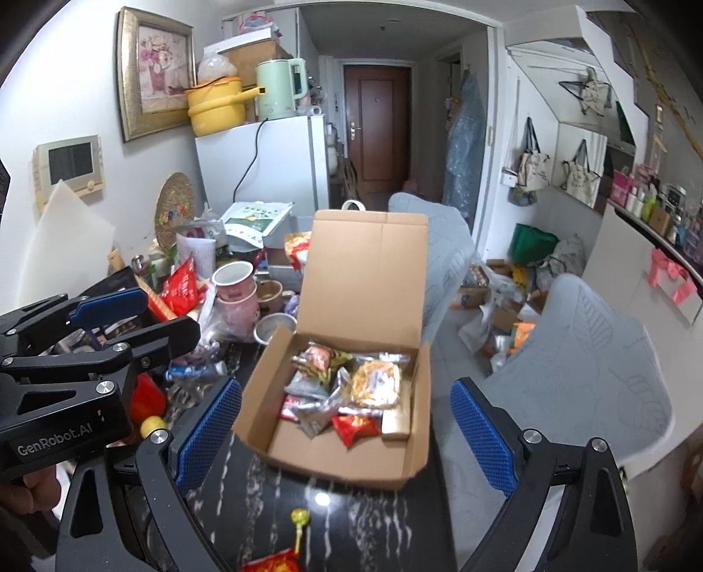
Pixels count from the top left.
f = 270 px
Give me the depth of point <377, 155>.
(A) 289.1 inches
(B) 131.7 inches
(B) 131.7 inches
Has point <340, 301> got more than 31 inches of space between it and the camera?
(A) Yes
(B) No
(B) No
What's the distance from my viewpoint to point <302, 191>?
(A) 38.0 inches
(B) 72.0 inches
(A) 38.0 inches
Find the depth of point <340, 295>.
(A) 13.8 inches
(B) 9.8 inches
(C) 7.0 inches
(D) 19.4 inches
(D) 19.4 inches
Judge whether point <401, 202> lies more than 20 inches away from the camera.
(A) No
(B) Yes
(B) Yes
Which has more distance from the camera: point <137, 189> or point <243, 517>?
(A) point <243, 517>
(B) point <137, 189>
(B) point <137, 189>
